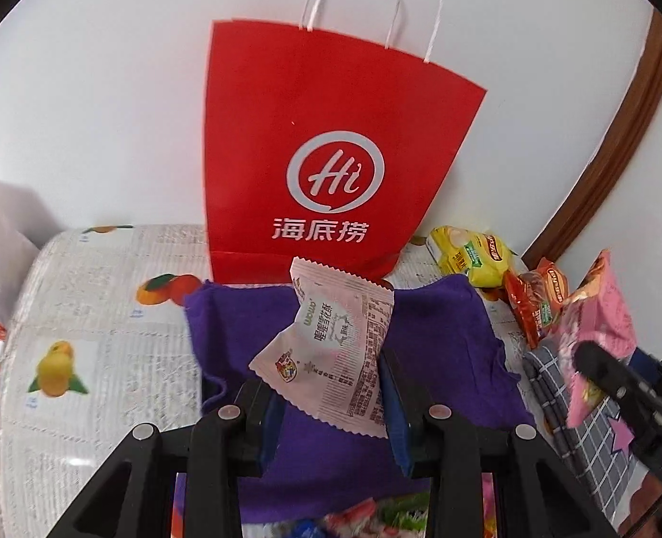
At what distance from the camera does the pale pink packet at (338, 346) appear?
0.109 meters.

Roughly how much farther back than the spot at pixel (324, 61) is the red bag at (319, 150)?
0.056 meters.

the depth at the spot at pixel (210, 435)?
0.064 meters.

